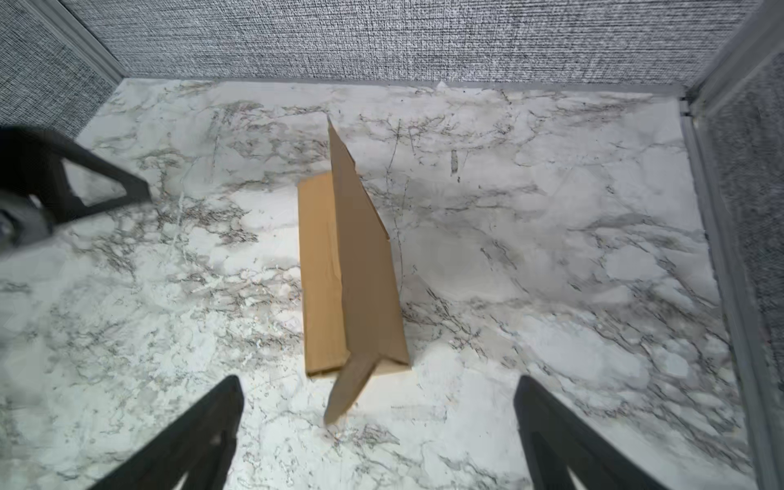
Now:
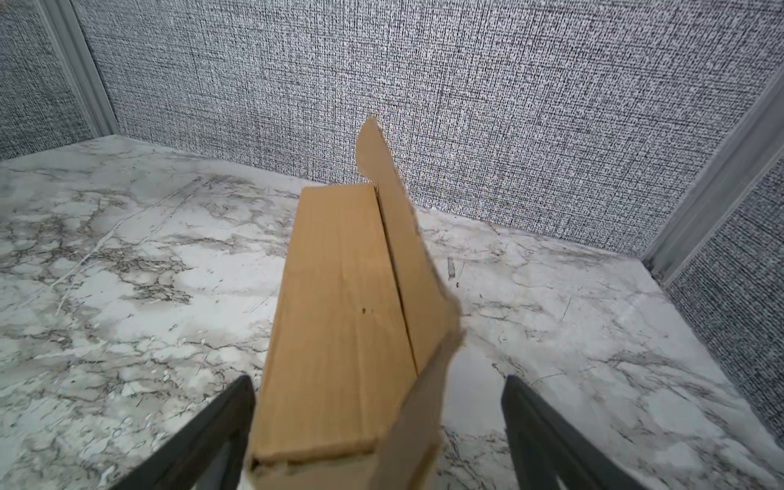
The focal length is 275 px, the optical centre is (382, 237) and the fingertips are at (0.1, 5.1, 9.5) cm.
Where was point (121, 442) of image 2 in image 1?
[258, 328]
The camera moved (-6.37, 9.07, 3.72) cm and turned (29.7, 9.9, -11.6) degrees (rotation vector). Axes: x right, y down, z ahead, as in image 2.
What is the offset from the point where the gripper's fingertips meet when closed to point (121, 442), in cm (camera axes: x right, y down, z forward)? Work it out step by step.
In image 1: (258, 328)
Lens distortion: small
With the camera's turn undone = (258, 328) rotated by (-29.7, -9.9, 11.6) degrees = (80, 517)
Shift in y = 517 - 442 = 75 px
Pixels from centre = 517 - 237 = 280 px
Depth = (focal length * move down - pixels from centre * move ahead) / shift = (275 * 9.07 - 280 * 3.72) / 75 = (2494.25 - 1041.6) / 75 = 1452.65 / 75 = 19.4 cm
Right of the camera ~ -18.5 cm
Down from the camera ~ 13.5 cm
From the fingertips = (right, down, depth) - fingertips = (-18.5, 13.5, 19.4) - (0.1, 5.1, 9.5) = (-18.6, 8.4, 9.9) cm
Between the fingers? no
